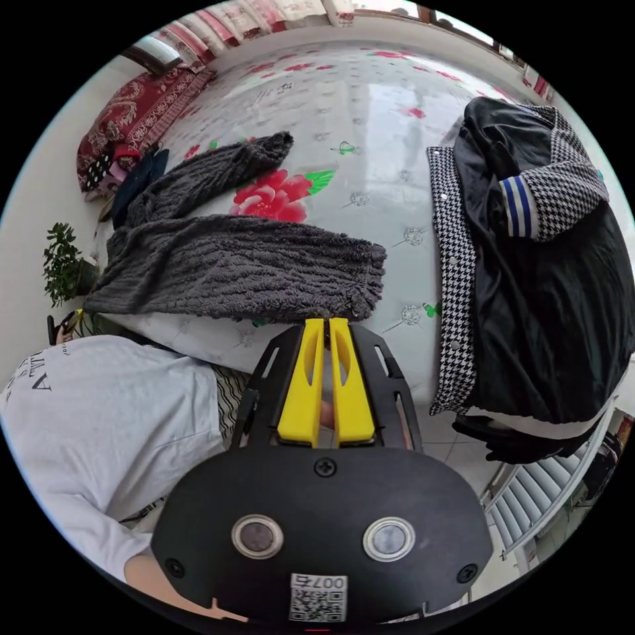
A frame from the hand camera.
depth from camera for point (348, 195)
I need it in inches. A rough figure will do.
Somewhere near 13 in.

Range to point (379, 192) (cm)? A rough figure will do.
Roughly 32 cm from the viewpoint.

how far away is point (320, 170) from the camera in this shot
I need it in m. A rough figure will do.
Maybe 0.35 m.

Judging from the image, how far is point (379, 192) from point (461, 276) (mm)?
Roughly 237 mm.

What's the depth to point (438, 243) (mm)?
299 mm, roughly.

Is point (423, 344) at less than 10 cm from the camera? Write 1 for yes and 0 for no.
0

